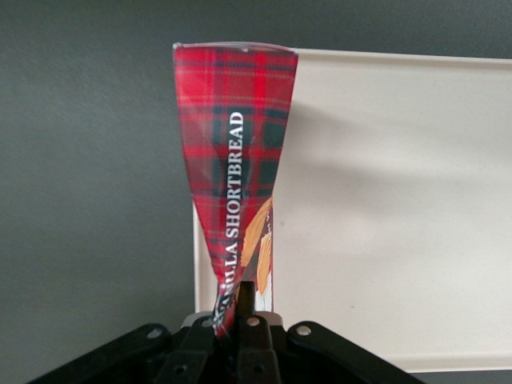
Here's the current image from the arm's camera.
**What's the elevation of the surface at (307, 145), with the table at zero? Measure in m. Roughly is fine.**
0.00

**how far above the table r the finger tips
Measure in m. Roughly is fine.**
0.09

